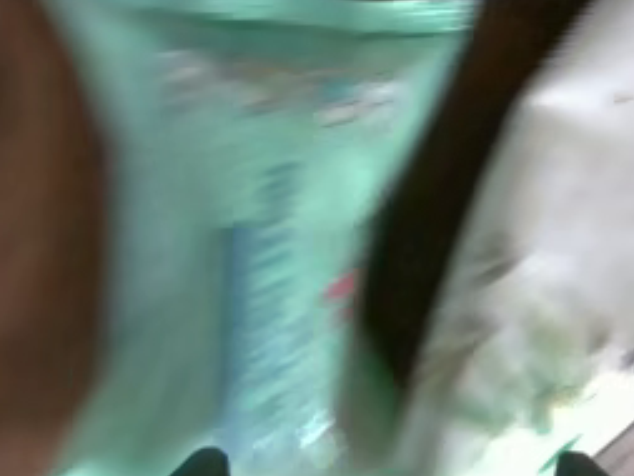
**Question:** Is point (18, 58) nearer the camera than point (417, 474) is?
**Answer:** Nope

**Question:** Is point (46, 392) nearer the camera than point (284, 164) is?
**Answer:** Nope

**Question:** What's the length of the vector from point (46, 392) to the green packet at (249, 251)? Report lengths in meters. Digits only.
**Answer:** 0.070

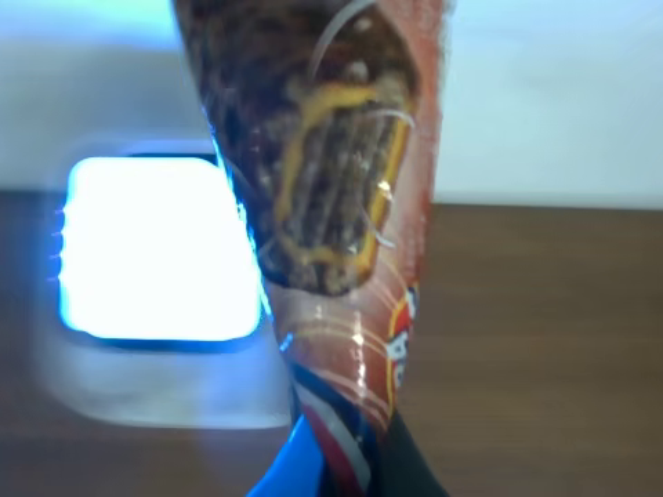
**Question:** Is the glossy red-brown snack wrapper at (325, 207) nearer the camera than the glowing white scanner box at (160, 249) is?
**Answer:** Yep

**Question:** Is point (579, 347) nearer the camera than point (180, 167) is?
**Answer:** Nope

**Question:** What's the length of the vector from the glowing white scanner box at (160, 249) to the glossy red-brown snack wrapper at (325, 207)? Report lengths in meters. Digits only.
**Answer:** 0.134

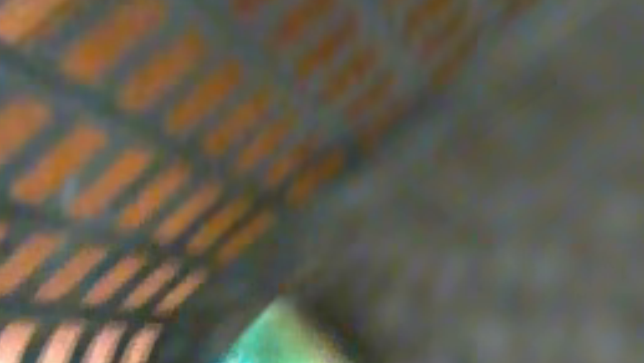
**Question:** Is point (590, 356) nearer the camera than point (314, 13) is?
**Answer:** Nope

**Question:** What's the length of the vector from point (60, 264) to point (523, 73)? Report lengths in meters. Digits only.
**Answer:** 0.188

